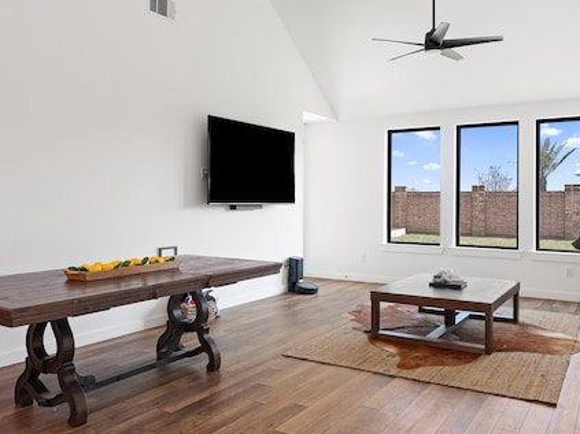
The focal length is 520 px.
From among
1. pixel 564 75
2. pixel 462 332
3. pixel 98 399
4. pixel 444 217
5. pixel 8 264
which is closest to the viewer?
pixel 98 399

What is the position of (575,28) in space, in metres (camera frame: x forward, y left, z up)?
(5.05, -2.86, 1.90)

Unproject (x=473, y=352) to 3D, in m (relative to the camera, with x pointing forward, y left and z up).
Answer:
(3.92, -1.39, -1.02)

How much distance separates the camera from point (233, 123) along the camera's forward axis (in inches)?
213

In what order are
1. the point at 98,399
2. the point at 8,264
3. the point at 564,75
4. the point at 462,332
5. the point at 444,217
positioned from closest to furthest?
1. the point at 98,399
2. the point at 8,264
3. the point at 462,332
4. the point at 564,75
5. the point at 444,217

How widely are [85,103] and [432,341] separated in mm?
3340

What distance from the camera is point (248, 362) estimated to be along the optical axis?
12.4 feet

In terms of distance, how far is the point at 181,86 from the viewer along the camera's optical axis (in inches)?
197

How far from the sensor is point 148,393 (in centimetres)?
319

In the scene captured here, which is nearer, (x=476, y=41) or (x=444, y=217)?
(x=476, y=41)

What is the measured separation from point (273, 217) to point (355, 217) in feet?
5.63

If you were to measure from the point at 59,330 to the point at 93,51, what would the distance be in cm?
240

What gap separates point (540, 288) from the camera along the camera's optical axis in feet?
20.4

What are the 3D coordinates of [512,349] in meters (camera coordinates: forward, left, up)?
(3.99, -1.71, -1.02)

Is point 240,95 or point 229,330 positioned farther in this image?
point 240,95

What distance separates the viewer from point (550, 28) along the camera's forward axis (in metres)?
5.13

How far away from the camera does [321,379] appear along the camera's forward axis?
3.39 meters

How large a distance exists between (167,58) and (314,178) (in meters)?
3.58

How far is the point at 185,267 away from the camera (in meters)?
3.67

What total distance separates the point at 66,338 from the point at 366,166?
5.36 metres

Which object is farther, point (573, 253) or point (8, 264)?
point (573, 253)

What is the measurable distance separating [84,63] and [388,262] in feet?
15.5

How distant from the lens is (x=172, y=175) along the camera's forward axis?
4.95 metres
